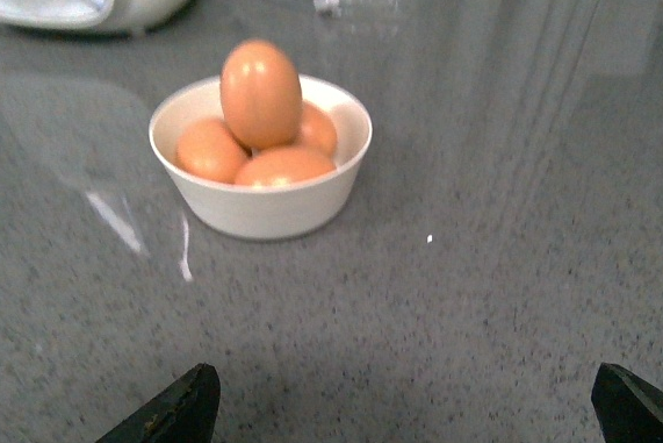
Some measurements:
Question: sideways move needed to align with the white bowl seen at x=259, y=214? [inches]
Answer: left: 2

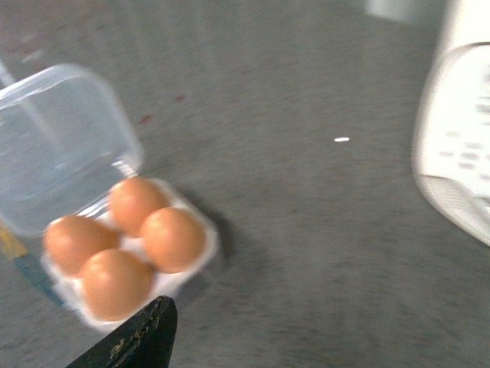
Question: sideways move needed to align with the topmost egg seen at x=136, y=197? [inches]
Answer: left: 5

